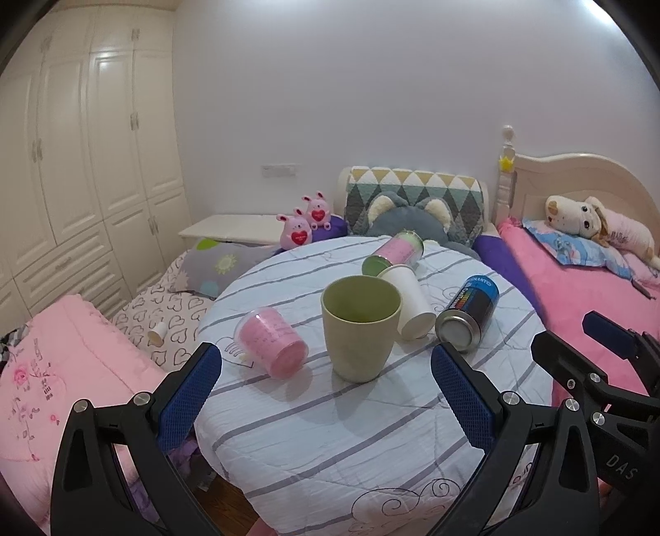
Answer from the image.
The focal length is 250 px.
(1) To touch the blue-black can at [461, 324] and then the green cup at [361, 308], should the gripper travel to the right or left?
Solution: Left.
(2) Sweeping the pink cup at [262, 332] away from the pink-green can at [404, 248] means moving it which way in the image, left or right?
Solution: Left.
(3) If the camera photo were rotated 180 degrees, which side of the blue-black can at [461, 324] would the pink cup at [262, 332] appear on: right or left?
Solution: Right.
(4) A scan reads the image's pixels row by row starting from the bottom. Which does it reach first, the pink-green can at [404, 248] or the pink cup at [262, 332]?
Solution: The pink cup.
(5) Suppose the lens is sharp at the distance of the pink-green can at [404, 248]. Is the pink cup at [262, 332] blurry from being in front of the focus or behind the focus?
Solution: In front of the focus.
